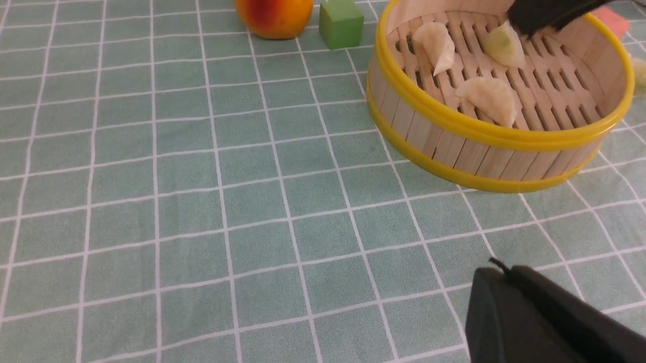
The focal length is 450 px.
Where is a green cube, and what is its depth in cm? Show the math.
Location: (339, 15)
Edges: (319, 24), (363, 24)
Apparent span = 363 - 319 = 44 px
Physical span ~ 4.6 cm
Depth = focal length * physical span / apparent span = 450 * 4.6 / 44 = 47.0 cm
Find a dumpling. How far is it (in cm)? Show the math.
Location: (431, 36)
Edges: (425, 52), (450, 38)
Apparent span = sqrt((450 - 425)**2 + (52 - 38)**2) = 29 px
Physical span ~ 2.6 cm
Depth = focal length * physical span / apparent span = 450 * 2.6 / 29 = 40.3 cm
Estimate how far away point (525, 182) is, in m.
0.36
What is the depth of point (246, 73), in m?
0.44
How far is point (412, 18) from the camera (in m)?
0.46
